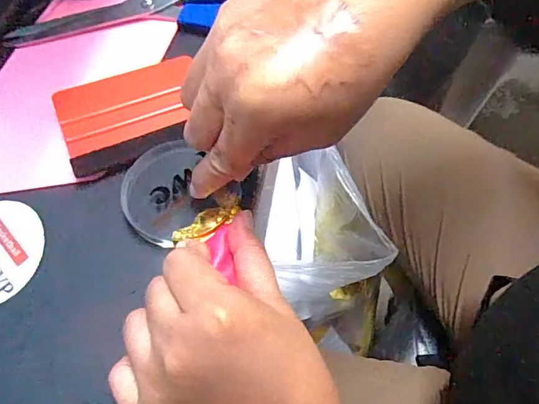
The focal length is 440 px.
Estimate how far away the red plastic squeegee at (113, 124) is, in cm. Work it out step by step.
Edge pixels: (52, 101), (191, 59)
Physical size ≈ 9.8 cm
Size in pixels = √((191 − 52)² + (101 − 59)²) = 145 px
Depth = focal length × physical size ÷ size in pixels = 440 × 9.8 ÷ 145 = 29.7 cm
